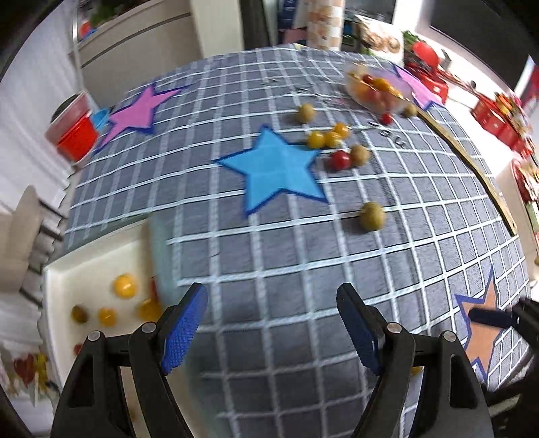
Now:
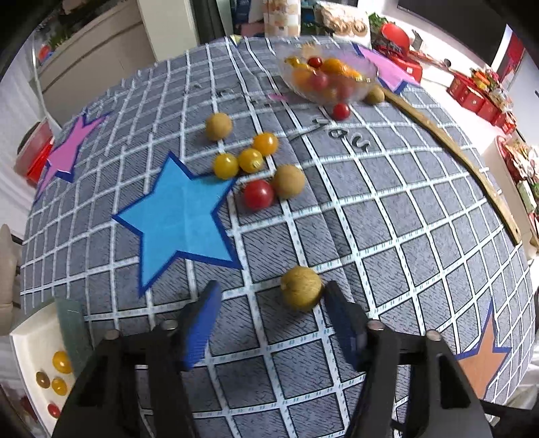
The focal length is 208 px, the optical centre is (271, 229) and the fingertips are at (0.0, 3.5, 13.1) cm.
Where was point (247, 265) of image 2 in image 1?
[334, 201]
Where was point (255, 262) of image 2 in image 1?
[339, 200]
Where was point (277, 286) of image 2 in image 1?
[354, 217]
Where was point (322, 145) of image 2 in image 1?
[375, 139]
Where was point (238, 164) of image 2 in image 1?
[324, 140]
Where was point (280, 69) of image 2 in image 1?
[345, 81]
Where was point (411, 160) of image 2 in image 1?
[433, 158]
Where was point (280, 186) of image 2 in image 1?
[355, 157]
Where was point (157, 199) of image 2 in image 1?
[259, 153]
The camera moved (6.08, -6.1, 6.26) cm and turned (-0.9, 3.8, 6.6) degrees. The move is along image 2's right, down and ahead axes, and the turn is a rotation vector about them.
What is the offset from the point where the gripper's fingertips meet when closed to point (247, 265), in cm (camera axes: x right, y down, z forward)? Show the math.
Match in image 1: (334, 201)
Lens distortion: small
With the camera's turn undone = (334, 201) rotated by (0.9, -3.8, -6.6) degrees = (316, 192)
Shift in y = 192 − 265 = -73 px
Pixels from centre = 192 − 229 = -37 px
Depth = (focal length × move down − pixels from centre × move ahead) ÷ shift = (208 × (-6.1) − (-37) × 6.26) ÷ (-73) = (-1268.8 − (-231.62)) ÷ (-73) = -1037.18 ÷ (-73) = 14.2 cm
Right of the camera = (x − centre x) × depth ÷ focal length = (247 − 271) × 14.2 ÷ 208 = -1.6 cm
Down from the camera = (y − centre y) × depth ÷ focal length = (265 − 229) × 14.2 ÷ 208 = 2.5 cm
From the fingertips = (right, down, depth) − fingertips = (-1.6, 2.5, 14.2) − (0.0, 3.5, 13.1) = (-1.6, -1.0, 1.1) cm
Would closing now pinch that exact spot? maybe
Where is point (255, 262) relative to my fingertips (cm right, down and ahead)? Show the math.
Match in image 1: (339, 200)
Lens distortion: small
With the camera's turn undone = (339, 200) rotated by (0.9, -3.8, -6.6) degrees = (320, 191)
Shift in y = 191 − 262 = -71 px
Pixels from centre = 191 − 229 = -38 px
Depth = (focal length × move down − pixels from centre × move ahead) ÷ shift = (208 × (-6.1) − (-38) × 6.26) ÷ (-71) = (-1268.8 − (-237.88)) ÷ (-71) = -1030.92 ÷ (-71) = 14.5 cm
Right of the camera = (x − centre x) × depth ÷ focal length = (255 − 271) × 14.5 ÷ 208 = -1.1 cm
Down from the camera = (y − centre y) × depth ÷ focal length = (262 − 229) × 14.5 ÷ 208 = 2.3 cm
From the fingertips = (right, down, depth) − fingertips = (-1.1, 2.3, 14.5) − (0.0, 3.5, 13.1) = (-1.1, -1.2, 1.4) cm
Would closing now pinch that exact spot? no
